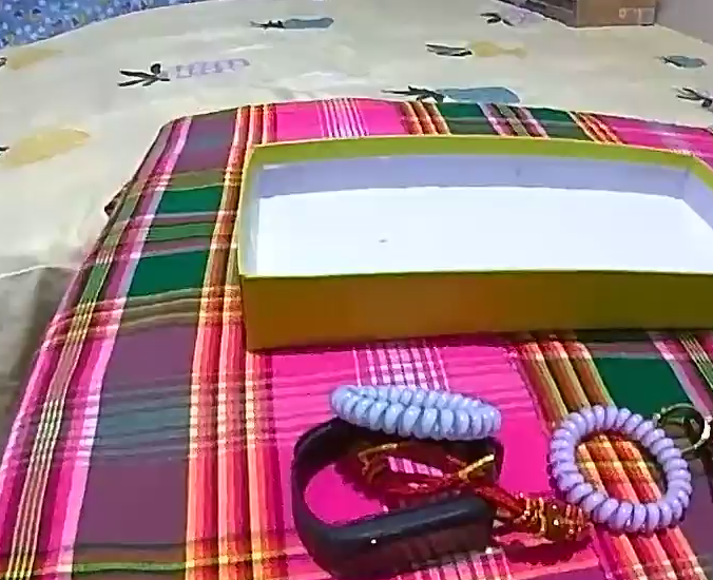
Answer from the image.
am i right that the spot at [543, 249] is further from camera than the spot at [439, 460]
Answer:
yes
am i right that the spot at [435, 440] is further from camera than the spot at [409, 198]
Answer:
no
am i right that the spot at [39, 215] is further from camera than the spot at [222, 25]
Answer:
no
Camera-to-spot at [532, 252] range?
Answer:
roughly 321 mm
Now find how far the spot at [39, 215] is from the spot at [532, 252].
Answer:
roughly 433 mm
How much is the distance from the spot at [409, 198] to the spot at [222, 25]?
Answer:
roughly 1042 mm
